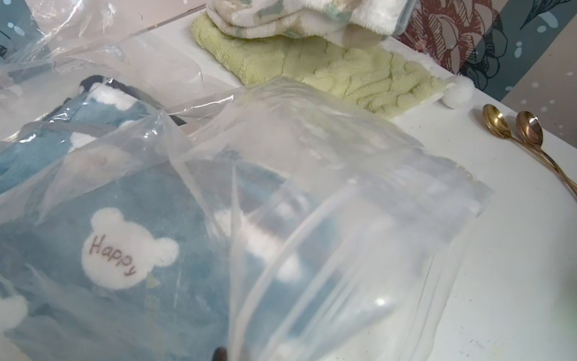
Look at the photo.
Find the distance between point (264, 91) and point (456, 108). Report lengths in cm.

31.1 cm

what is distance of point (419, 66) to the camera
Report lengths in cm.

59.6 cm

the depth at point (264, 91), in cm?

46.3 cm

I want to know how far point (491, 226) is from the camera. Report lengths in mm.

447 mm

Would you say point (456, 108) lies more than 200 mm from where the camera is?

yep

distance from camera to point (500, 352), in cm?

36.1 cm

